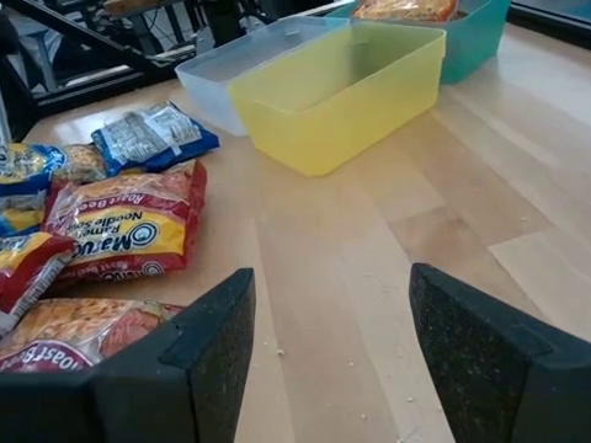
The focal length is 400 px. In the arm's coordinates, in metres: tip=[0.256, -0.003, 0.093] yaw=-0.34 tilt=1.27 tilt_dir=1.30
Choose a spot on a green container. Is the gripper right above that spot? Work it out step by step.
Green container: pixel (475, 30)
Going straight down, the gripper lands: below the image
Error right in the image ~ 0.172 m
Error up in the image ~ 0.374 m
Image right, in the arm's axes = (cos(yaw), sin(yaw)) = (cos(-0.34), sin(-0.34)) = (0.943, -0.333)
Image up, in the arm's axes = (-sin(yaw), cos(yaw)) = (0.333, 0.943)
Move = error right * image right + error up * image up = 0.172 * (0.943, -0.333) + 0.374 * (0.333, 0.943) = (0.287, 0.295) m
New position = tip + move = (0.256, -0.003) + (0.287, 0.295) = (0.543, 0.292) m
Distance to move = sqrt(0.287**2 + 0.295**2) = 0.412 m
Lined up (within 0.02 m)? 0.412 >= 0.02, so no
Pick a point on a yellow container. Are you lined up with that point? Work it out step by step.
Yellow container: pixel (350, 105)
Going straight down, the gripper lands: below the image
Error right in the image ~ 0.025 m
Error up in the image ~ 0.241 m
Image right, in the arm's axes = (cos(yaw), sin(yaw)) = (cos(-0.34), sin(-0.34)) = (0.943, -0.333)
Image up, in the arm's axes = (-sin(yaw), cos(yaw)) = (0.333, 0.943)
Move = error right * image right + error up * image up = 0.025 * (0.943, -0.333) + 0.241 * (0.333, 0.943) = (0.104, 0.219) m
New position = tip + move = (0.256, -0.003) + (0.104, 0.219) = (0.360, 0.216) m
Distance to move = sqrt(0.104**2 + 0.219**2) = 0.242 m
Lined up (within 0.02 m)? 0.242 >= 0.02, so no
